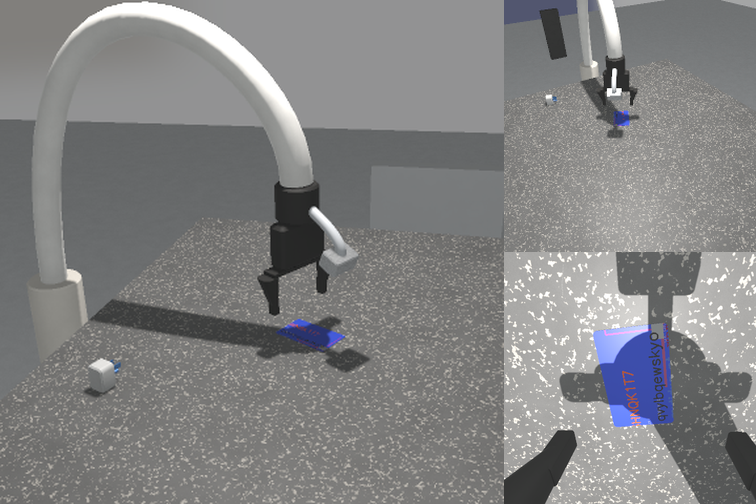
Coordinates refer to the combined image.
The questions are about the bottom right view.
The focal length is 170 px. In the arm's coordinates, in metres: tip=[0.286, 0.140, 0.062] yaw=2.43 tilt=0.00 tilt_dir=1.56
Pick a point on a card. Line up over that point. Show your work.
Card: pixel (636, 373)
Going straight down, the gripper lands at: (649, 395)
Offset right in the picture ≈ -0.011 m
Offset up in the picture ≈ 0.020 m
Picture right, in the arm's axes = (cos(yaw), sin(yaw)) = (cos(2.43), sin(2.43)) = (-0.757, 0.653)
Picture up, in the arm's axes = (-sin(yaw), cos(yaw)) = (-0.653, -0.757)
Move = offset right * picture right + offset up * picture up = -0.011 * (-0.757, 0.653) + 0.020 * (-0.653, -0.757) = (-0.005, -0.022) m
Target = tip + move = (0.286, 0.140) + (-0.005, -0.022) = (0.281, 0.118) m
Distance to move = sqrt((-0.005)^2 + (-0.022)^2) = 0.023 m
Lined up to begin with (within 0.02 m)? 0.023 >= 0.02, so no
